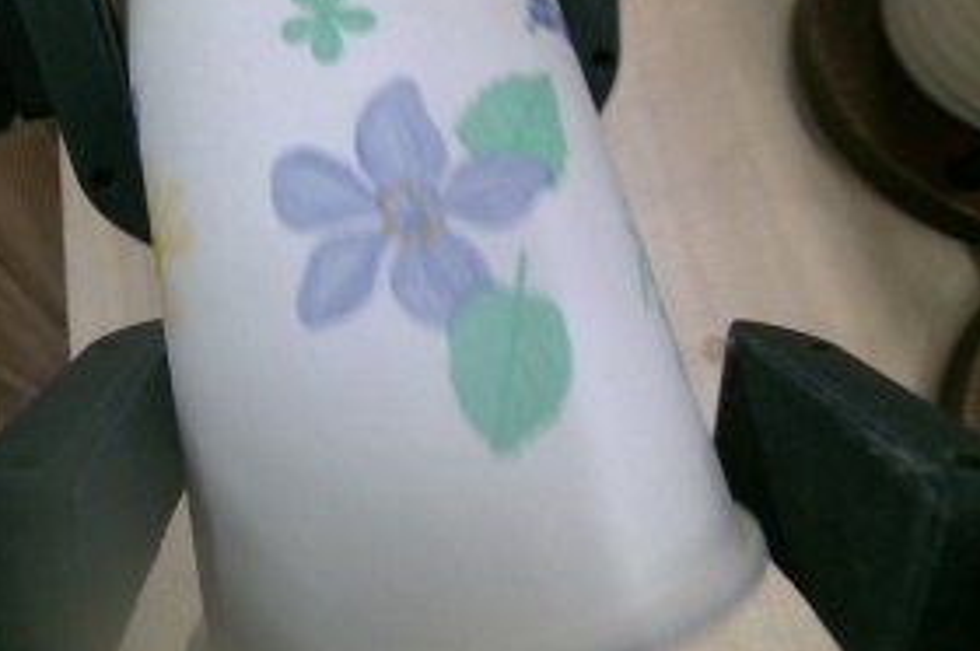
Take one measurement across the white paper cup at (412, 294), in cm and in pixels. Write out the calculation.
Actual size ≈ 5.0 cm
Edge pixels: (170, 318), (648, 271)
Size in the image = √((648 - 170)² + (318 - 271)²) = 480 px
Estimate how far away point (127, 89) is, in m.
0.09
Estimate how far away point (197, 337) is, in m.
0.08
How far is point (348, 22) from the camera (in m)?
0.08
